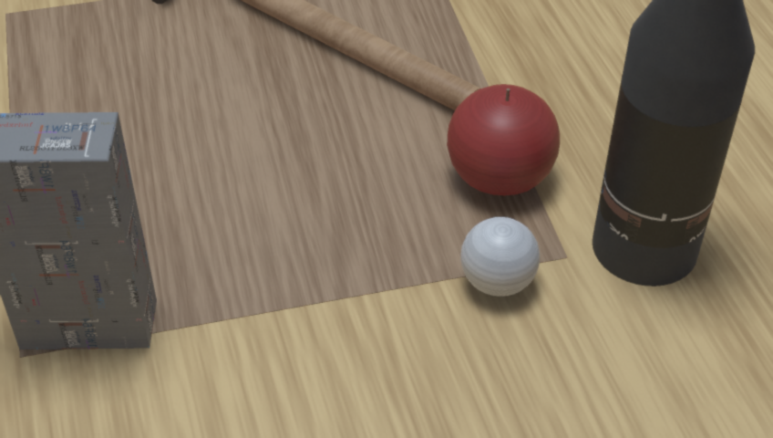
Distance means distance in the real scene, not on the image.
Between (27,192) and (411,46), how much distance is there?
1.390 ft

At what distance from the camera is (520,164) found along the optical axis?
868 millimetres

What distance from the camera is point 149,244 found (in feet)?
2.895

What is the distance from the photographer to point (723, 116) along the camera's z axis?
0.750m

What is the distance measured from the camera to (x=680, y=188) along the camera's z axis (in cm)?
78.7

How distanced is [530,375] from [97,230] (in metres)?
0.293

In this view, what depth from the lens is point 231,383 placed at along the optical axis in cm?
79.8

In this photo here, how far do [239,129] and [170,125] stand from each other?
0.055m

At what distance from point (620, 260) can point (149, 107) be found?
1.304 feet

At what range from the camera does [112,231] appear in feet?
2.407

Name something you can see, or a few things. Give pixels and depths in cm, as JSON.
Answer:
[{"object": "ball", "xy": [499, 256], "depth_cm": 81.1}]

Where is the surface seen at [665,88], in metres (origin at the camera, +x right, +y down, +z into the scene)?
(0.168, -0.078, 0.734)

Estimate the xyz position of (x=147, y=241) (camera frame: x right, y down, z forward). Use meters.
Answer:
(-0.173, 0.016, 0.884)

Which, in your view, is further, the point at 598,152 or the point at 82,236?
the point at 598,152

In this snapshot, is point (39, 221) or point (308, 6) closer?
point (39, 221)

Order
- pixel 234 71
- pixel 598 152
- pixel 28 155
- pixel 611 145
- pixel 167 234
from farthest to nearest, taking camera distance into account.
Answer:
pixel 234 71, pixel 598 152, pixel 167 234, pixel 611 145, pixel 28 155

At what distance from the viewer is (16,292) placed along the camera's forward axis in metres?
0.773

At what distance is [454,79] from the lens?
97.1cm
